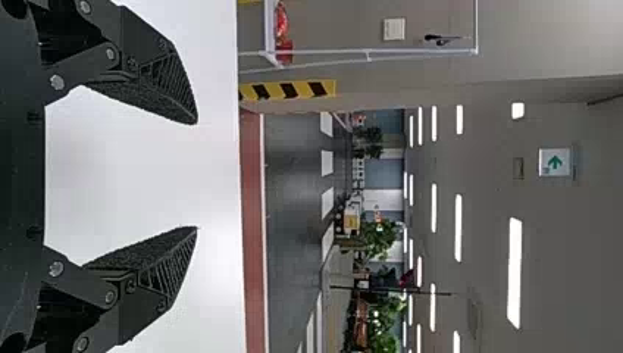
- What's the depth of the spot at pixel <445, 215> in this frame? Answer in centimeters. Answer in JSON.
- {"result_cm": 703.0}
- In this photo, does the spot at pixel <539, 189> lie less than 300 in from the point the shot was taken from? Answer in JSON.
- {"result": true}
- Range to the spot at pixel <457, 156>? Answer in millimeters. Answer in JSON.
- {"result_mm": 6165}
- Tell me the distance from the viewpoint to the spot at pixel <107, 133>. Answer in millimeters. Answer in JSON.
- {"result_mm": 269}
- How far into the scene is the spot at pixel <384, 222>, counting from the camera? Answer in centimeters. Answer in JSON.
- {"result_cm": 945.4}
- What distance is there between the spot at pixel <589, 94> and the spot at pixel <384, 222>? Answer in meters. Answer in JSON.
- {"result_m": 7.597}
